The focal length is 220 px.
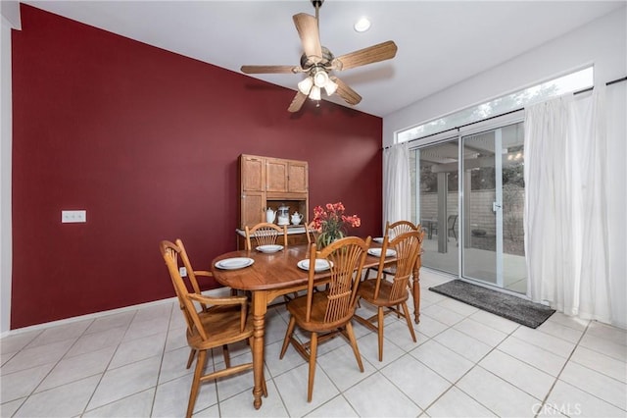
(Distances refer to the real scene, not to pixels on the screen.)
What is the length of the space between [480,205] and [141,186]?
456 cm

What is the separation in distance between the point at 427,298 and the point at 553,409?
4.92 ft

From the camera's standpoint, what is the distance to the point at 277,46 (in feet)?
8.50

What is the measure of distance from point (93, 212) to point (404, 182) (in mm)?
4479

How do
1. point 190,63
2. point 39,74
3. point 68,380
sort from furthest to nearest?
1. point 190,63
2. point 39,74
3. point 68,380

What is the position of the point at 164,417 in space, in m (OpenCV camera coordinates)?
(-0.87, 1.21, 1.27)

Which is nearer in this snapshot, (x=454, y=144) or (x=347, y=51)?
(x=347, y=51)

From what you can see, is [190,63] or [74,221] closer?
[74,221]

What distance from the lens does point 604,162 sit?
2.12 metres

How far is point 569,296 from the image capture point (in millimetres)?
2305

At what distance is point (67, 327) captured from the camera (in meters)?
2.18

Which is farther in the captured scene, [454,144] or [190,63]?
[454,144]

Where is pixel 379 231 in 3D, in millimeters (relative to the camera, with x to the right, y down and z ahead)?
(1425, 475, 4676)

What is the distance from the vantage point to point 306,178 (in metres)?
3.35

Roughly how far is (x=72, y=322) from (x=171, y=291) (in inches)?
34.6

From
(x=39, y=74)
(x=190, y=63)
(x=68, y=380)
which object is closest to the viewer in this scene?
(x=68, y=380)

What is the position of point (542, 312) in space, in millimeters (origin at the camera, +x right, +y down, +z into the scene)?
(2514, 1136, 2385)

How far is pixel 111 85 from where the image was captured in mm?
2414

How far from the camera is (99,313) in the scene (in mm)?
2371

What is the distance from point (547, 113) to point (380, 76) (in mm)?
1988

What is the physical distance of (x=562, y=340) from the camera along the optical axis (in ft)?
6.30

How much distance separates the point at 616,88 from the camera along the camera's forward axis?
210 centimetres

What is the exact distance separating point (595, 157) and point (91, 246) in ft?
17.3
